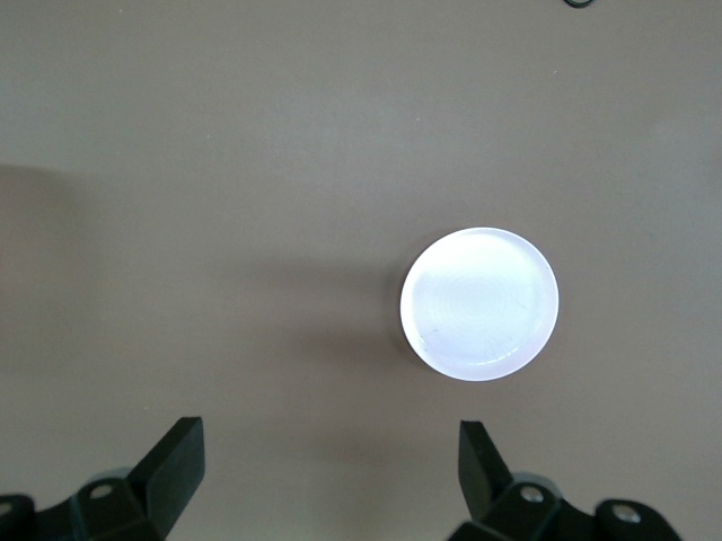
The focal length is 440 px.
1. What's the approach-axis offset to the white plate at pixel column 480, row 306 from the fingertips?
Around 36.0 cm to go.
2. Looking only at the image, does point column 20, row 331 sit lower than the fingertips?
No.
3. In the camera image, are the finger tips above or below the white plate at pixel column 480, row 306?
In the camera image, the finger tips are below the white plate at pixel column 480, row 306.
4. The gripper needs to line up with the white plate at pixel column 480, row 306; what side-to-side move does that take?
Roughly 15.4 cm right.
